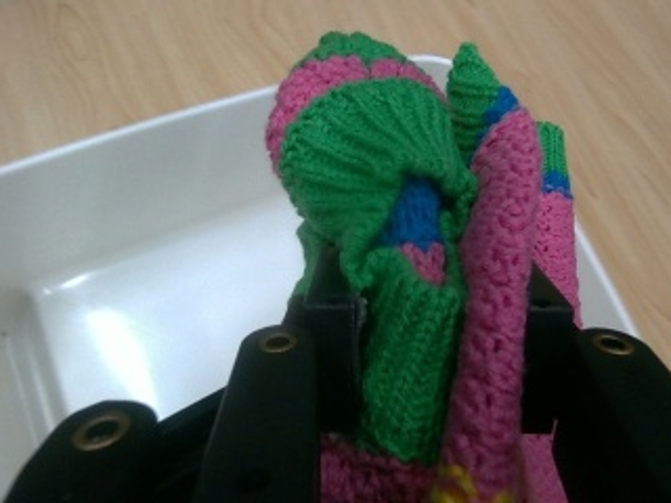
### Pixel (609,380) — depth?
~0.059 m

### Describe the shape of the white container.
Rectangular with rounded corners

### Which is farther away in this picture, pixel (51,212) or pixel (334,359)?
Pixel (51,212)

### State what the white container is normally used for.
It is normally used for holding or storing things.

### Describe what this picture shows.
A black robotic gripper holds a bunched-up pink, green and blue knitted item over a white plastic container on a light wood-grain surface.

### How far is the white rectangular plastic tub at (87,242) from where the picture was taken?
~0.240 m

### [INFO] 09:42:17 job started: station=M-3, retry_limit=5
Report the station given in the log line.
The station in the log line is M-3.

